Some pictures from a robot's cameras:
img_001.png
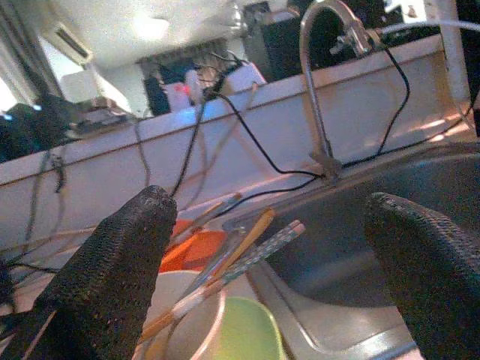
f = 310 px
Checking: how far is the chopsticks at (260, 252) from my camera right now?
236 mm
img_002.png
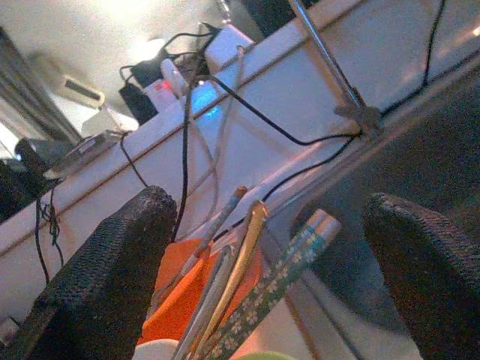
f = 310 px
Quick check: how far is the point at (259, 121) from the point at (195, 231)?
216 mm
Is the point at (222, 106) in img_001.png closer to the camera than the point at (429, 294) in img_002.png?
No
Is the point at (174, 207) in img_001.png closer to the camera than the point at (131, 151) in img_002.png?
Yes
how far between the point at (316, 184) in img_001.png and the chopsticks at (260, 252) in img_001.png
435 mm
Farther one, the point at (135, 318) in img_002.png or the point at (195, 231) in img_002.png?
The point at (195, 231) in img_002.png
